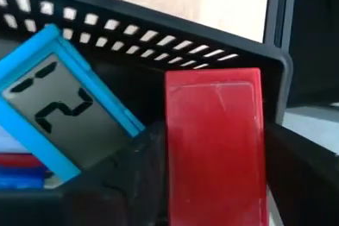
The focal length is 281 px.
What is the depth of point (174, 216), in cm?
8.9
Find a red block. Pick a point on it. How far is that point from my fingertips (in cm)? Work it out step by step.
Where the fingertips would meet: pixel (210, 129), depth: about 11.0 cm
Red block: pixel (215, 148), depth: about 9.0 cm
Forward = object depth - fingertip depth = 9.0 - 11.0 = -2.0 cm
Right of the fingertips: about 0.0 cm
Down from the fingertips: about 0.3 cm
Straight-line distance = sqrt(forward^2 + right^2 + down^2) = sqrt((-2.0)^2 + 0.0^2 + 0.3^2) = 2.0 cm
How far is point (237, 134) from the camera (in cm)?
9.0
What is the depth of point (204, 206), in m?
0.089
